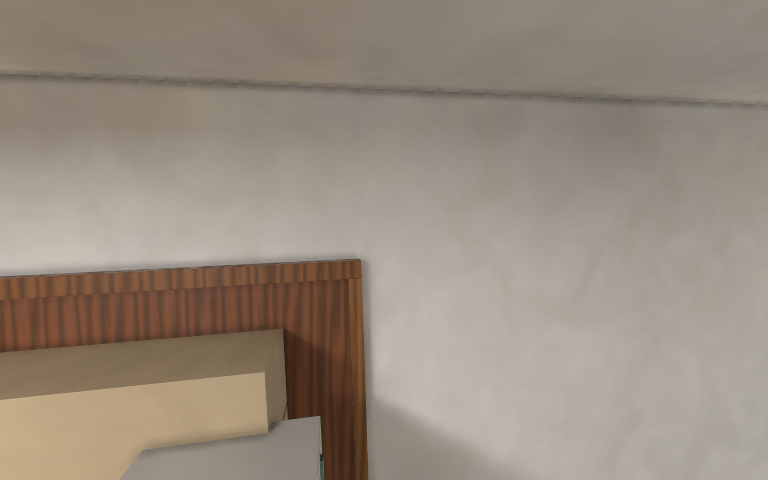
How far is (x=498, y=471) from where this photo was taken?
1683 millimetres

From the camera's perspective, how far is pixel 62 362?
42.97 inches

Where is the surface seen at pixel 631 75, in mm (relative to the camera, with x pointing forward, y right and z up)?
(1360, 1069, 710)

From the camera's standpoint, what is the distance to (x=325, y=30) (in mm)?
970

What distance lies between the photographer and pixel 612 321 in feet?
5.699

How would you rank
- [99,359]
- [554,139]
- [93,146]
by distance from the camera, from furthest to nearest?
[554,139]
[93,146]
[99,359]

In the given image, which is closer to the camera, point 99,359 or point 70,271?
point 99,359

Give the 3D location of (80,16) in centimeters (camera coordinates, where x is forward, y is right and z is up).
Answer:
(87.3, -84.1, 61.9)

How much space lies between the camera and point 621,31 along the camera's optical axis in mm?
1020

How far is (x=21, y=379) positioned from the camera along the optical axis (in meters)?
0.979

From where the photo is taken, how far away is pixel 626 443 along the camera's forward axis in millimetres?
1814

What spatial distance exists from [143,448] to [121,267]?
728 millimetres

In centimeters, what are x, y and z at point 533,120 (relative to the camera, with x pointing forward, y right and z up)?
(157.1, 74.6, 59.6)

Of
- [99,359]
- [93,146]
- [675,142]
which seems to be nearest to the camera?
[99,359]

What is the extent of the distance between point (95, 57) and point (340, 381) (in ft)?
5.077

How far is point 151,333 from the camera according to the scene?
4.225 feet

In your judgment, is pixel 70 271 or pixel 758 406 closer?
pixel 70 271

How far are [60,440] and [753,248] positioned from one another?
3.306 metres

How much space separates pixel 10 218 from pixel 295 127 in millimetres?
1153

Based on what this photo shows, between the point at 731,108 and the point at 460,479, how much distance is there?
2528 mm

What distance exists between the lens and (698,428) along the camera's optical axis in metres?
1.898

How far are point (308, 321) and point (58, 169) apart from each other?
1.154 metres

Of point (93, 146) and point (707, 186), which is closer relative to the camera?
point (93, 146)
